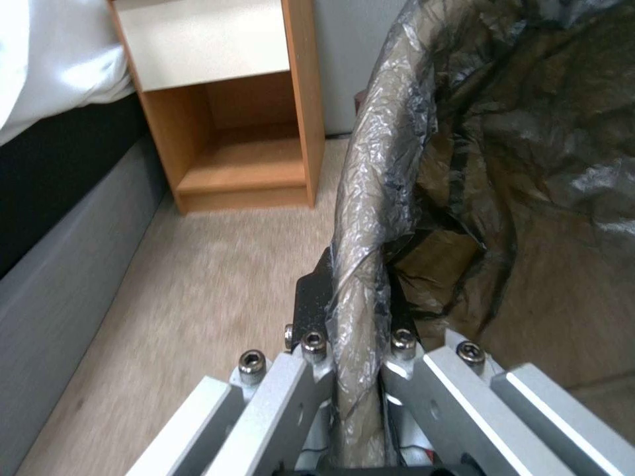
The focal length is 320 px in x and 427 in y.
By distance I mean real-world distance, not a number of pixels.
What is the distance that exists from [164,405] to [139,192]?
0.47 metres

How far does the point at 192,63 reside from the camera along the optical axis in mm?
687

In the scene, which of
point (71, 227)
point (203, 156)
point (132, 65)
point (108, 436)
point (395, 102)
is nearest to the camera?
point (395, 102)

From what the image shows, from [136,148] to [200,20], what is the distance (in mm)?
326

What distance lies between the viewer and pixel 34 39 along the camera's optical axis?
1.726 feet

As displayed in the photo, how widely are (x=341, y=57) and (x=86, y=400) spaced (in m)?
0.88

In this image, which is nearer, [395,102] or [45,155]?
[395,102]

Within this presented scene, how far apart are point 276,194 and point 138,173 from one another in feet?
1.17

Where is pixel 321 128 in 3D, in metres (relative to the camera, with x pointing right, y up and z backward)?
(0.015, 0.260, -0.998)

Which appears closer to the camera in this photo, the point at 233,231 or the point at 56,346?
the point at 56,346

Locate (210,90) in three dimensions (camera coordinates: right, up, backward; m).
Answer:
(-0.335, 0.354, -1.013)

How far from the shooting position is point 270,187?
32.57 inches

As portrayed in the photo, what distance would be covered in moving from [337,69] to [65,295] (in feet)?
2.63

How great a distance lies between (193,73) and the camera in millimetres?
696

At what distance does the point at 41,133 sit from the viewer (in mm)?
555

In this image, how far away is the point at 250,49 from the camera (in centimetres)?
65.9

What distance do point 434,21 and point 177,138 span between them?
0.86 meters

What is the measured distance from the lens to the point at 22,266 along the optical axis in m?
0.52

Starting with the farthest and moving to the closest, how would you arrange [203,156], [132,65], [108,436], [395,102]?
[203,156] → [132,65] → [108,436] → [395,102]

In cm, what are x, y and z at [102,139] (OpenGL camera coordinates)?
(-46.3, 16.5, -69.5)

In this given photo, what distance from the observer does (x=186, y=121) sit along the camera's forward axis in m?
0.91

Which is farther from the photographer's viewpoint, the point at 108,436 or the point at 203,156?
the point at 203,156

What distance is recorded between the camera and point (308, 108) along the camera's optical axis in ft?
2.59
